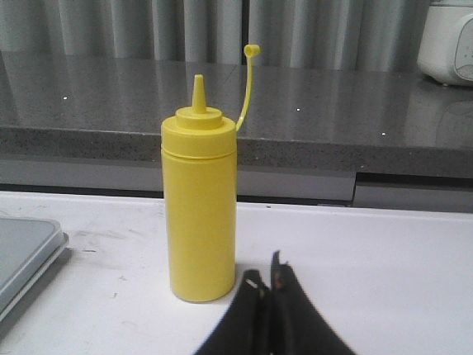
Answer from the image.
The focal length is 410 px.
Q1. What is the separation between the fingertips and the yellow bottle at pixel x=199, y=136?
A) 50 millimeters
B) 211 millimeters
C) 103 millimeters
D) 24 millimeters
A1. B

